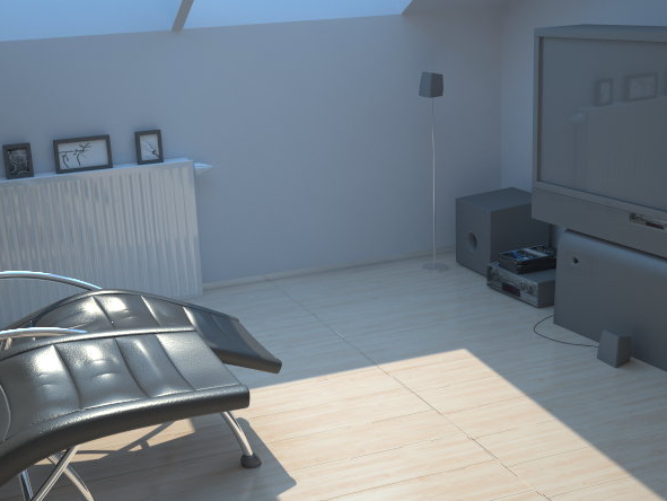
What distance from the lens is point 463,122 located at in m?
6.27

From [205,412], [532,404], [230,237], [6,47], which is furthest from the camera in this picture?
[230,237]

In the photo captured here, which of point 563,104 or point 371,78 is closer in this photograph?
point 563,104

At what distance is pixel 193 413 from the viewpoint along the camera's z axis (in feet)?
8.48

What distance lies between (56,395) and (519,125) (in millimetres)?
4139

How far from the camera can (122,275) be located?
5.52m

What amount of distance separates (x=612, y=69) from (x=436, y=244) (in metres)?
2.10

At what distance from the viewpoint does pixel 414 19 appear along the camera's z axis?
5.98m

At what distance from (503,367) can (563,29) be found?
160cm

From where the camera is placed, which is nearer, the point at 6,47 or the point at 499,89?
the point at 6,47

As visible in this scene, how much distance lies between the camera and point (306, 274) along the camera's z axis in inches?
240

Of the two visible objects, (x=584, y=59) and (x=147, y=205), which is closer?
(x=584, y=59)

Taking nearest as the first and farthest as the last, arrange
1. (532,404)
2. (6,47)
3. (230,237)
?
(532,404) → (6,47) → (230,237)

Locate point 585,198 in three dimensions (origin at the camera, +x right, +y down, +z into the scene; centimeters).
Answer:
(119, -25, 480)

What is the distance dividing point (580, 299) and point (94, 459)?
2.44 metres

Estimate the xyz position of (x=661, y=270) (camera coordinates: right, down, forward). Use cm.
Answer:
(142, 9, 441)

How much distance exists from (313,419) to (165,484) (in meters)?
0.74

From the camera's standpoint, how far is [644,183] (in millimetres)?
4458

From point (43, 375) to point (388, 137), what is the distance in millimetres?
3615

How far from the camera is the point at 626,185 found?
456cm

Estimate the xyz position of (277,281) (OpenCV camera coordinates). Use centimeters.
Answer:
(-34, 19, 597)

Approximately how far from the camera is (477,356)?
4.70 m

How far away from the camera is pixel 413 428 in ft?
13.1
